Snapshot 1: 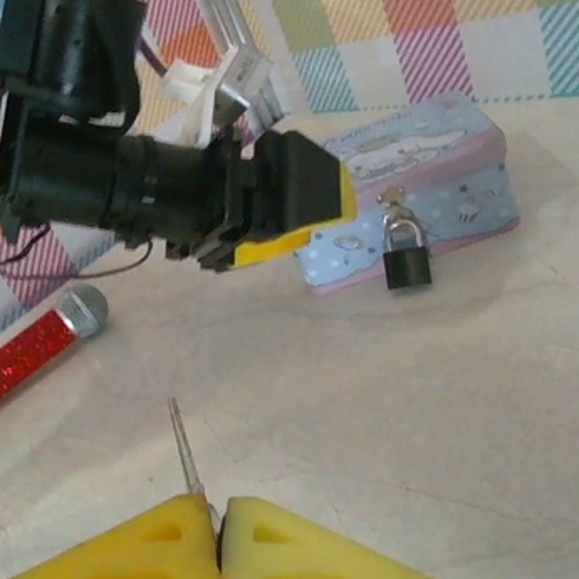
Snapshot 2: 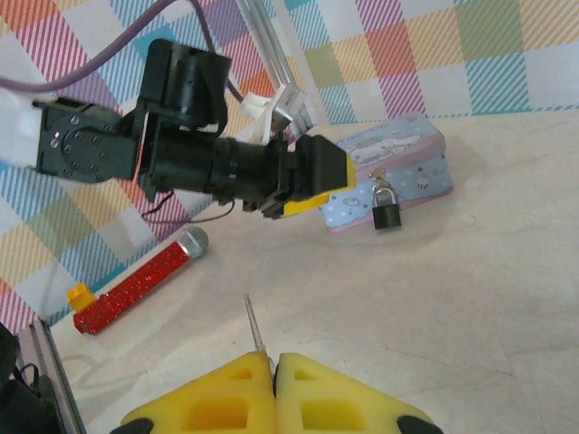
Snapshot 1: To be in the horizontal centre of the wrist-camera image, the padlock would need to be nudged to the left.
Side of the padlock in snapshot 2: right.
